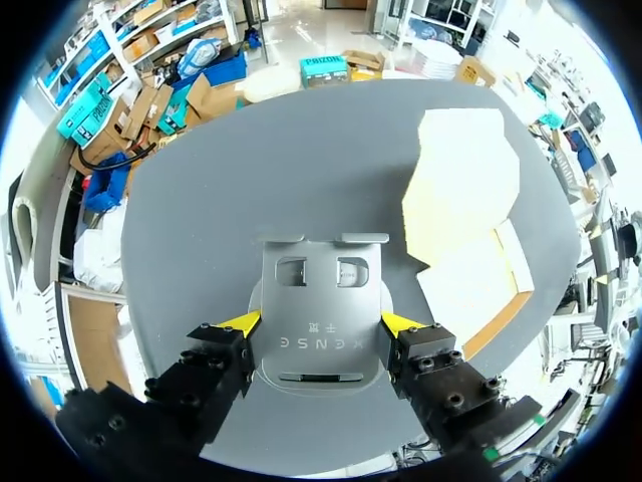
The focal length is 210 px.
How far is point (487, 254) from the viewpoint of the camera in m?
0.272

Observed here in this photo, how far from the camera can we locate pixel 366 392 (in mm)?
220

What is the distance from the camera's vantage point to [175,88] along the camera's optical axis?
3.644 ft

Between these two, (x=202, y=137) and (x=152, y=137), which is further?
(x=152, y=137)

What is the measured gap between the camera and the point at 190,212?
11.69 inches

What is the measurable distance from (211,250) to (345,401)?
0.925 ft

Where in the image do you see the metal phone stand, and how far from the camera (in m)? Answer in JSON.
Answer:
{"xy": [318, 301], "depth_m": 0.100}

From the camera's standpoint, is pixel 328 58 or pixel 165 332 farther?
pixel 328 58

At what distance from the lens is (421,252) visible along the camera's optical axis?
0.209 metres

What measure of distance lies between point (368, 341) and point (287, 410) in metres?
0.225

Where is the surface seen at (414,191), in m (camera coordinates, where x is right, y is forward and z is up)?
(0.084, 0.178, 0.041)

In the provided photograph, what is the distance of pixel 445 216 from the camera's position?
20.1 centimetres

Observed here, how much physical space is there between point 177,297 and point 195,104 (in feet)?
4.869

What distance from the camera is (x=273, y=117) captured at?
35.5 centimetres

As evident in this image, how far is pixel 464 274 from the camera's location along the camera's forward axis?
0.263m

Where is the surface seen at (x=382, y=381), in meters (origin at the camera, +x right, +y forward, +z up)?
(0.079, 0.224, -0.191)

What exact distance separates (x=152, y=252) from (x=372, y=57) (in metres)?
2.087
